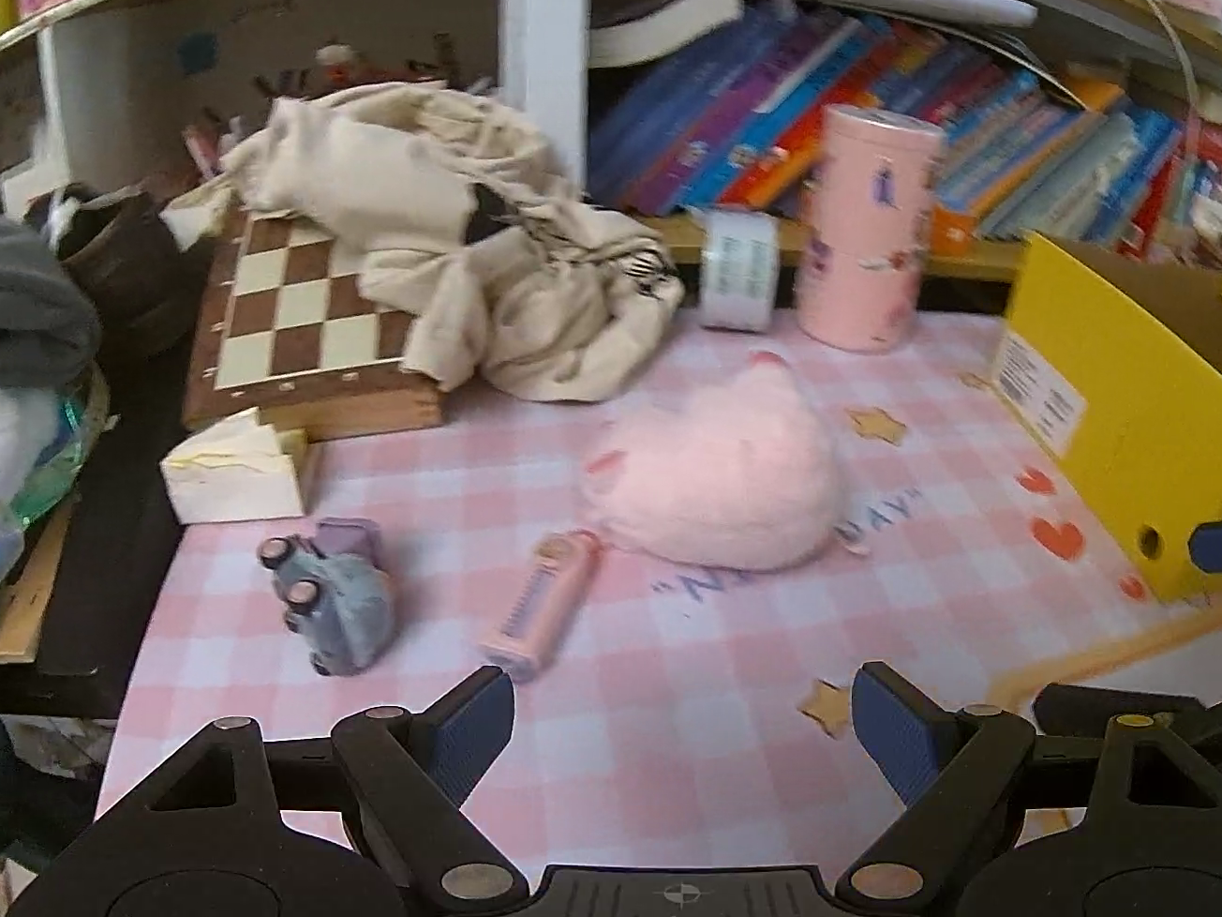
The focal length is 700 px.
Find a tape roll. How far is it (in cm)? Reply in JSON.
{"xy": [737, 264], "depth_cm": 43.5}
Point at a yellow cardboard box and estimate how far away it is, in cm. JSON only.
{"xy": [1180, 399], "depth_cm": 29.1}
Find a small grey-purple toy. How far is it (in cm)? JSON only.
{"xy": [332, 581], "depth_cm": 23.9}
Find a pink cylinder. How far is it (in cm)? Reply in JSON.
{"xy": [878, 167], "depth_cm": 39.4}
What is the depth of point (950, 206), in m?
0.558
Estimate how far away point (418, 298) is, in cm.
33.7
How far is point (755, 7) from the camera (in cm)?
44.7
